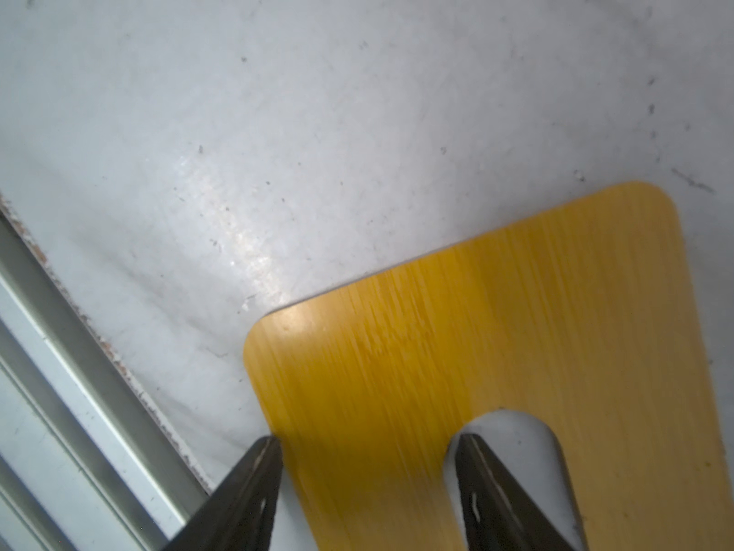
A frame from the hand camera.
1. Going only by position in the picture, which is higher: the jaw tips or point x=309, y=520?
The jaw tips.
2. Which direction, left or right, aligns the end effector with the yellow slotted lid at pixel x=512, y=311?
right
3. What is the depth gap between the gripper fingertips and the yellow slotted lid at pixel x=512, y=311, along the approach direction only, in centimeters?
1.3 cm forward.
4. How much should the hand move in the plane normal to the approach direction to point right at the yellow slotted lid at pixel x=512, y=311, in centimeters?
4.1 cm right, 4.0 cm up.
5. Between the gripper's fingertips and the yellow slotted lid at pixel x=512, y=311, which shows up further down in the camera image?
The gripper's fingertips.
